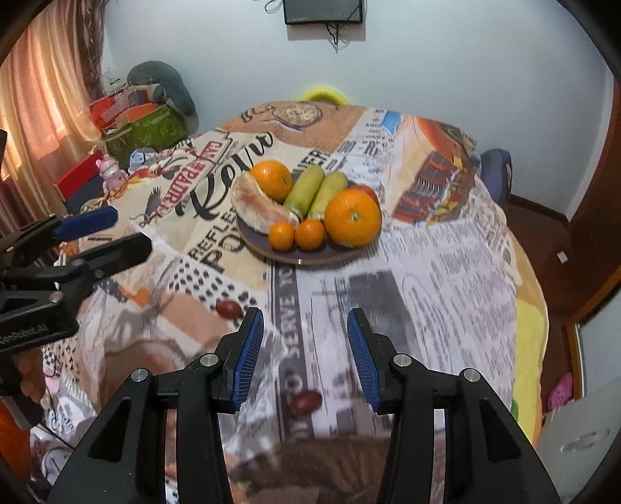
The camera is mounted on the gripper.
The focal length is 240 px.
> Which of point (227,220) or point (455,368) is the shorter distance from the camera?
point (455,368)
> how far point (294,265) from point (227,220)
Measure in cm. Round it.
13
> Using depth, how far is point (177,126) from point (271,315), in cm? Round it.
167
